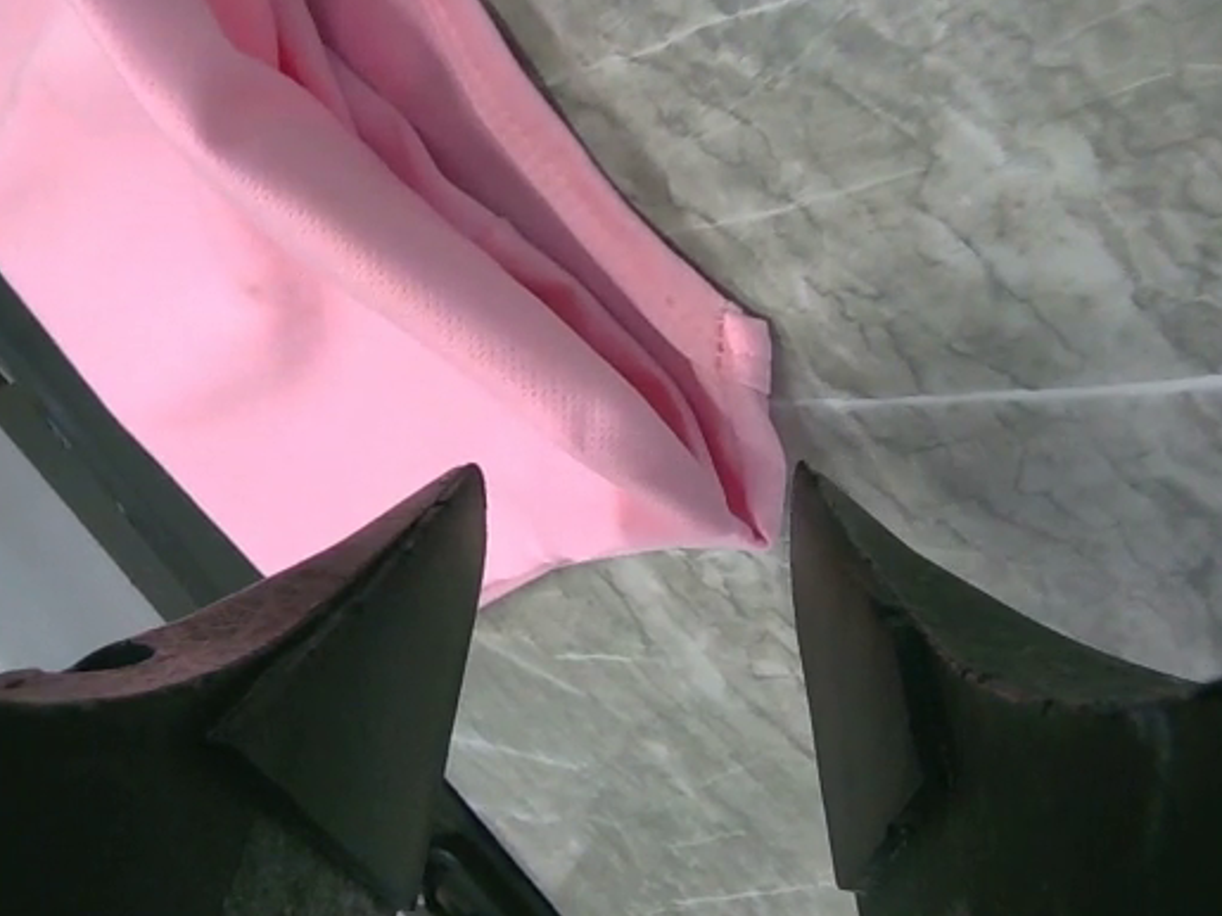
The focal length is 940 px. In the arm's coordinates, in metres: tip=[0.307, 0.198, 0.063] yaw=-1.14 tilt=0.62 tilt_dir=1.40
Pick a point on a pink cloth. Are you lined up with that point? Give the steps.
Pink cloth: pixel (217, 105)
Where the gripper would land, going straight down: (752, 371)
Gap right in the image ≈ -0.072 m
Gap up in the image ≈ 0.054 m
Image right, in the arm's axes = (cos(yaw), sin(yaw)) = (cos(-1.14), sin(-1.14)) = (0.418, -0.909)
Image up, in the arm's axes = (-sin(yaw), cos(yaw)) = (0.909, 0.418)
Move = gap right × image right + gap up × image up = -0.072 × (0.418, -0.909) + 0.054 × (0.909, 0.418) = (0.019, 0.088) m
New position = tip + move = (0.307, 0.198) + (0.019, 0.088) = (0.326, 0.286) m
Distance to move = √(0.019² + 0.088²) = 0.090 m
Lined up (within 0.02 m)? 0.090 ≥ 0.02, so no
